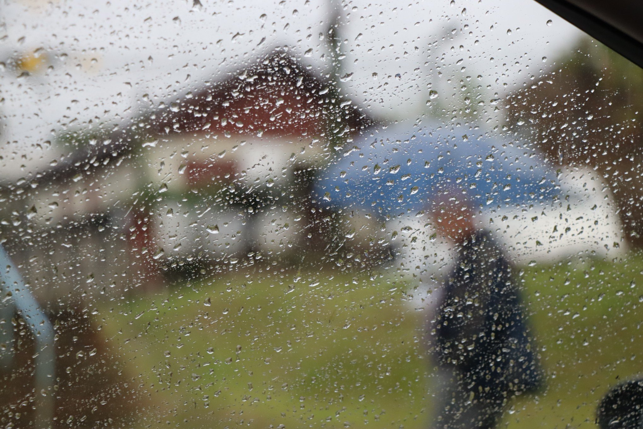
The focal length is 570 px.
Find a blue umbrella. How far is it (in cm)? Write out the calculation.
Location: (432, 170)
Endpoints: (321, 172), (554, 170)
Apparent size = sqrt((554 - 321)^2 + (172 - 170)^2) = 233 px
Physical size ≈ 105.0 cm
Distance = focal length * physical size / apparent size = 570 * 105.0 / 233 = 256.9 cm
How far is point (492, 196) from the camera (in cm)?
262.8
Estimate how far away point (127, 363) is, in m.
2.247
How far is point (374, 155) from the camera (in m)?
2.487
